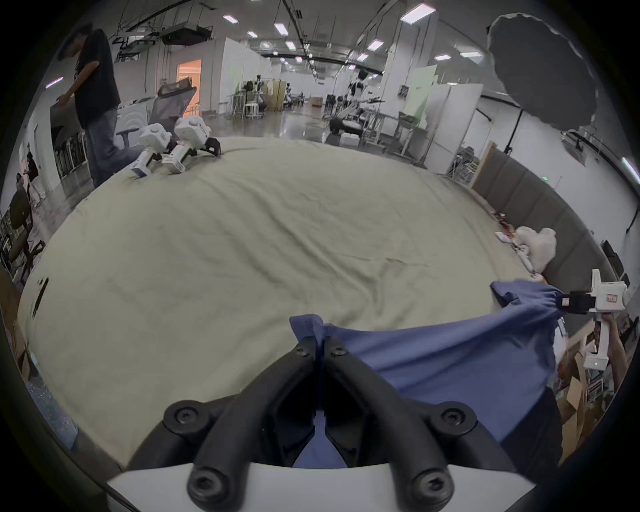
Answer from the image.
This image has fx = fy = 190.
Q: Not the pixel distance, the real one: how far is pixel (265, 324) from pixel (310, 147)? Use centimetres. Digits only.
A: 78.1
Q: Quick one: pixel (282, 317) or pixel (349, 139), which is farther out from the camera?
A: pixel (349, 139)
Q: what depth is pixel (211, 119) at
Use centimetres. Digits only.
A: 389.1
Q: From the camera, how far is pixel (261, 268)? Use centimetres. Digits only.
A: 26.2
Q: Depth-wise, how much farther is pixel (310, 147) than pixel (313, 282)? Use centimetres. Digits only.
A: 48.6
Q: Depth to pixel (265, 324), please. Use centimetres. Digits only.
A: 20.6
